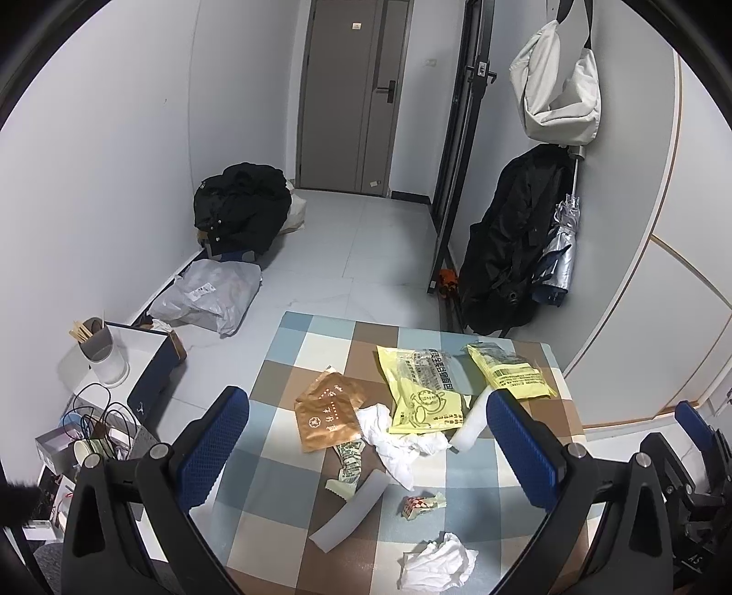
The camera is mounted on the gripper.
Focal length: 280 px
closest between the pale tiled floor at (366,256) and the folded umbrella at (561,256)	The folded umbrella
spatial distance the grey door at (348,92) to the pale tiled floor at (366,256)	1.62 meters
point (151,165) observed depth	0.74 meters
estimated depth of point (552,132)	0.35 meters
depth difference (the black coat at (503,247) farther than the checked tablecloth at (284,357))	0.17 meters
